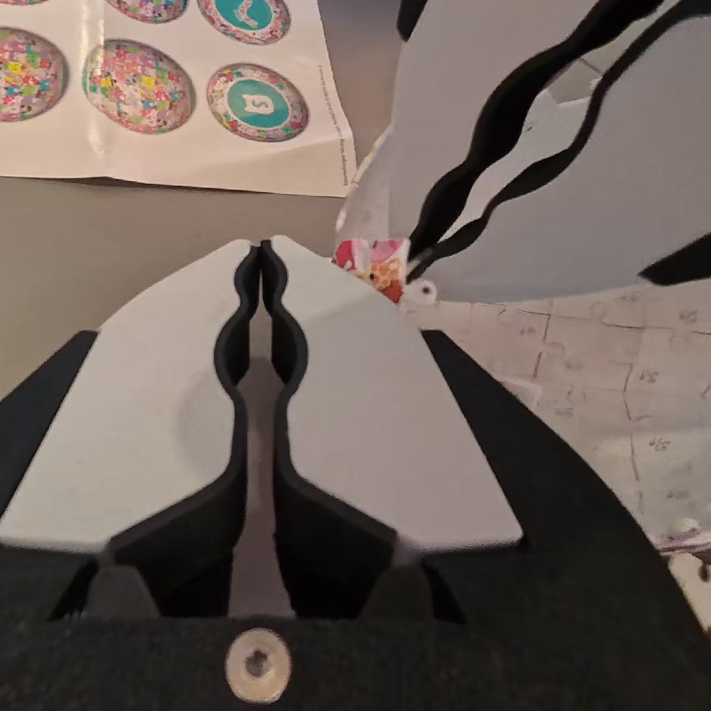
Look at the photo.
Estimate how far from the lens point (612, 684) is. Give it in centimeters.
6 centimetres

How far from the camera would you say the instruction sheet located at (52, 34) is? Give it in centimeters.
19 centimetres

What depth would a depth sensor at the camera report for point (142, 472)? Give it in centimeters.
7 centimetres

